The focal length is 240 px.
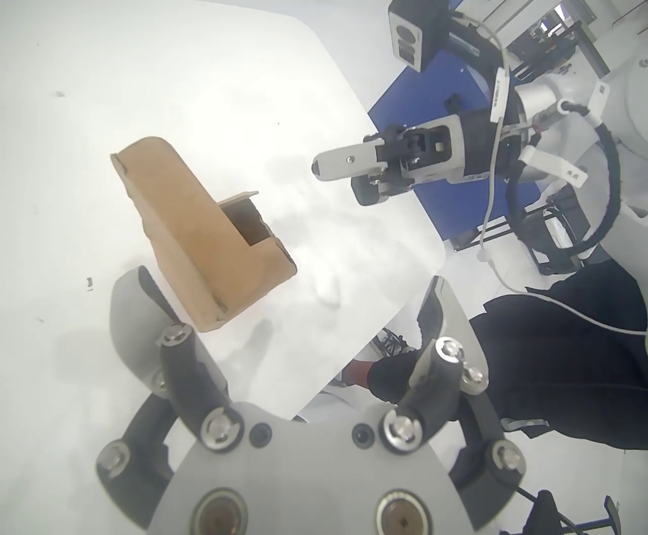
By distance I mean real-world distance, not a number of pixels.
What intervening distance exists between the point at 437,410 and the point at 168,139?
345 mm

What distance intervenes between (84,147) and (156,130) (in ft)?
0.242

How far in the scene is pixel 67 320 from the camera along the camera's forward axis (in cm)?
18.5

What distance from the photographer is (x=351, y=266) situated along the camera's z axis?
0.349 metres

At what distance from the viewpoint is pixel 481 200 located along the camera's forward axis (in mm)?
517

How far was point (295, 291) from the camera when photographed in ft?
0.965

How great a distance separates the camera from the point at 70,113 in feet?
0.742

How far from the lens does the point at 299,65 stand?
430mm

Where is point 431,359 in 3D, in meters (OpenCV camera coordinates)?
(0.040, 0.032, 0.082)

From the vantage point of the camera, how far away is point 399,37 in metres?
0.184

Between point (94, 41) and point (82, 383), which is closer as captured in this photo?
point (82, 383)

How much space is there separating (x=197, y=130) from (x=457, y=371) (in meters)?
0.352

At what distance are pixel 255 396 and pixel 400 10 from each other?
34.4 cm

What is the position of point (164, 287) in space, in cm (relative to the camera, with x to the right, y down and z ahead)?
(-14.3, 1.9, 22.6)

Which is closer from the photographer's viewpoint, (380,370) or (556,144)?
(556,144)

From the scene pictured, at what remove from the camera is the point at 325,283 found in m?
0.319

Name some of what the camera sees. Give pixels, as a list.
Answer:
- carton (203, 242)

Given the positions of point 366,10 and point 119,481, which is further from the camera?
point 366,10
